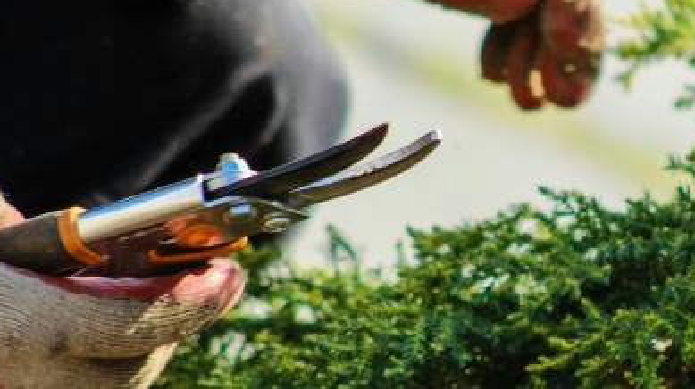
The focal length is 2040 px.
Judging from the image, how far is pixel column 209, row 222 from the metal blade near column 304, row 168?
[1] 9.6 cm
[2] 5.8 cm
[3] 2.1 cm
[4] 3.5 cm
[4]

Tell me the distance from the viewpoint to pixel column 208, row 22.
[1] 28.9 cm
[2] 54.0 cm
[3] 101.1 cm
[3]

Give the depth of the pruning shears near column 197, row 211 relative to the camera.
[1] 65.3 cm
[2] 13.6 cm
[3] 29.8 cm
[1]

